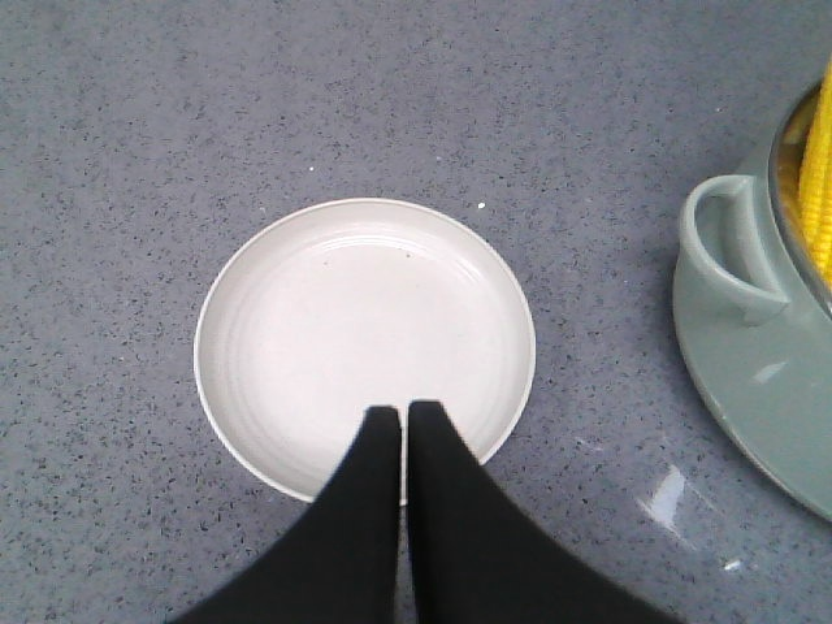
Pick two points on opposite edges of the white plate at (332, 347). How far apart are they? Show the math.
Real size ~ 19.2 cm
Edges: (197, 377), (527, 306)
Apparent size = sqrt((527 - 197)**2 + (377 - 306)**2) = 338 px
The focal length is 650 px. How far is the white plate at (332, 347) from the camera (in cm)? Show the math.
Depth = focal length * real size / apparent size = 650 * 19.2 / 338 = 36.9 cm
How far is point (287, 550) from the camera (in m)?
0.07
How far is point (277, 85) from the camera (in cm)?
51.1
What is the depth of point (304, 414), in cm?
36.8
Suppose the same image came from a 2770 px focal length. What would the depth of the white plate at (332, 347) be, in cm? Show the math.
Depth = focal length * real size / apparent size = 2770 * 19.2 / 338 = 157.3 cm
